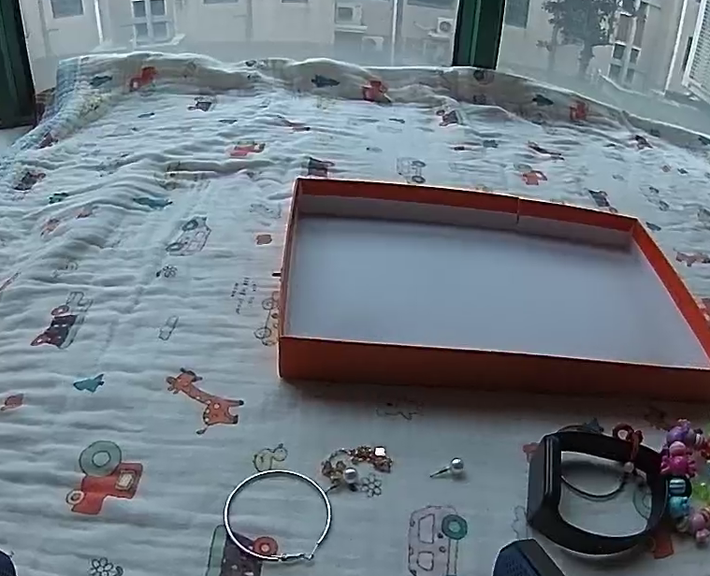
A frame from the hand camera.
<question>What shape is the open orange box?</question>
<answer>Rectangular</answer>
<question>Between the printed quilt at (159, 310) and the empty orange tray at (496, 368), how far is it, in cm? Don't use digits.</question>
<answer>Twenty-one centimetres.</answer>
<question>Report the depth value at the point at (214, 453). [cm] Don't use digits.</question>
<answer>Twenty-seven centimetres.</answer>
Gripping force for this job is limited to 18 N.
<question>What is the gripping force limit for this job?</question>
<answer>The gripping force limit is 18 N.</answer>
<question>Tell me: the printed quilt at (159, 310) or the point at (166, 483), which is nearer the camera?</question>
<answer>The point at (166, 483).</answer>
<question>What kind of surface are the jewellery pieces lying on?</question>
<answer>A white cloth with printed pictures</answer>
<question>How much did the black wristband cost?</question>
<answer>Can't tell from the photo</answer>
